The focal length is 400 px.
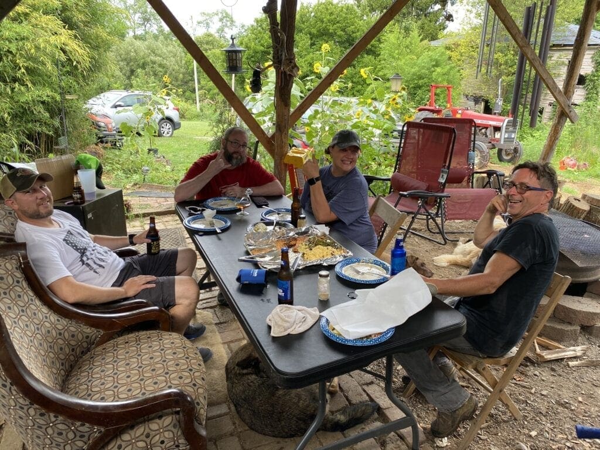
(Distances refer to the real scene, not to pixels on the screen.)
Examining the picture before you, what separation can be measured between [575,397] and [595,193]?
5.57 metres

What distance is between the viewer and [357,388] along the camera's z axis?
2225mm

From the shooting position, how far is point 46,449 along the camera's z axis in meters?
1.32

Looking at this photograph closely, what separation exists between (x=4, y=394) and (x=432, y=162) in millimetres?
4517

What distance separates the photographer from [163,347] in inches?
68.6

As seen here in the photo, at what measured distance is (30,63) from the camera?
16.8 feet

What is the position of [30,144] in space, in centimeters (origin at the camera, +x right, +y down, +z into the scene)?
(-369, -111, 545)

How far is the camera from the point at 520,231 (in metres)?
1.77

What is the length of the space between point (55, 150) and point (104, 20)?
2.15 m

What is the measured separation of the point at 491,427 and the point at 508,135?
283 inches

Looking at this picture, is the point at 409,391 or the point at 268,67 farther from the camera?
the point at 268,67

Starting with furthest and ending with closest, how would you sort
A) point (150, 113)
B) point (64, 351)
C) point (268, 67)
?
point (150, 113) → point (268, 67) → point (64, 351)

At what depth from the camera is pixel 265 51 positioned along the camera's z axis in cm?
1189

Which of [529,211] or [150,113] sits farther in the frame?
[150,113]

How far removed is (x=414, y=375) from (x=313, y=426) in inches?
24.3

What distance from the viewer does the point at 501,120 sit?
8.49m

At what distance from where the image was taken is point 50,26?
5.22 meters

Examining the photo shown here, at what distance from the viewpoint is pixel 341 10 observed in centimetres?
1429

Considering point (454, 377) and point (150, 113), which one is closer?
point (454, 377)

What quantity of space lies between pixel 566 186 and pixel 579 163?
177cm

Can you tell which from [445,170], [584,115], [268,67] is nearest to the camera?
[268,67]

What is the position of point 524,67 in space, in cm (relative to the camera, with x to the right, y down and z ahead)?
(274, -192, 484)

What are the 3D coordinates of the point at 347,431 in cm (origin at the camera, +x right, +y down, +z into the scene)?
(23, 100, 193)
